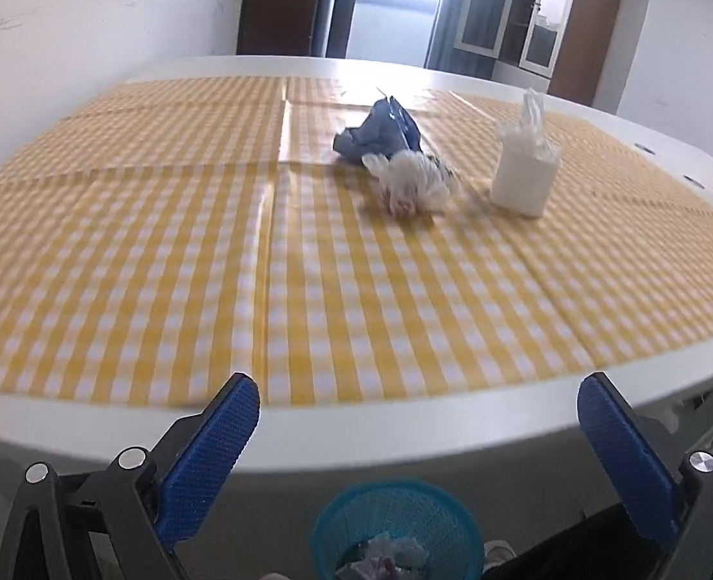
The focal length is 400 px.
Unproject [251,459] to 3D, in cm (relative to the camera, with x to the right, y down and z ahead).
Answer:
(-4.5, 6.9, 15.0)

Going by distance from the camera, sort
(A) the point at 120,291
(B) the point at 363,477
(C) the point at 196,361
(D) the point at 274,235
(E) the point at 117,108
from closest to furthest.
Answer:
(B) the point at 363,477 < (C) the point at 196,361 < (A) the point at 120,291 < (D) the point at 274,235 < (E) the point at 117,108

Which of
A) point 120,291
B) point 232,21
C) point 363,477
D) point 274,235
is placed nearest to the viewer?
point 363,477

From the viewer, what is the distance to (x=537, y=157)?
0.308 meters

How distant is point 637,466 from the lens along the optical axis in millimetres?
66

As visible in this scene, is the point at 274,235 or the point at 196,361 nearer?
the point at 196,361

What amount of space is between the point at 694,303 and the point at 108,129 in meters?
0.716

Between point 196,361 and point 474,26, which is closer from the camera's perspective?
point 196,361

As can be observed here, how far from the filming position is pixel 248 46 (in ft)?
6.599

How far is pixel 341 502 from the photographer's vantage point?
0.576 m

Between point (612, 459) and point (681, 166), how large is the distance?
1116 millimetres

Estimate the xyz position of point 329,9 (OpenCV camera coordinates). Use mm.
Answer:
(-313, -2323, 2715)

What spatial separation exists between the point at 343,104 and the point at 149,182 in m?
0.371

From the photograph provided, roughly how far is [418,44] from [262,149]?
11.566ft

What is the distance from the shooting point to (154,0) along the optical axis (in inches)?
30.56

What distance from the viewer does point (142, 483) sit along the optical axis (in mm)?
67

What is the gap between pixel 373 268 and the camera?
0.257 meters

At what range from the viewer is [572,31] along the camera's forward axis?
188.3 cm

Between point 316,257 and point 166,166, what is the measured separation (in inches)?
8.21

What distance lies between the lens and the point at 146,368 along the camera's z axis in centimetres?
17.5

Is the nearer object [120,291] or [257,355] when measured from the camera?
[257,355]

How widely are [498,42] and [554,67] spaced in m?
0.832

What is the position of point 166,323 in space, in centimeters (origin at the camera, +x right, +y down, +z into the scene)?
(-10.5, 1.9, 19.9)
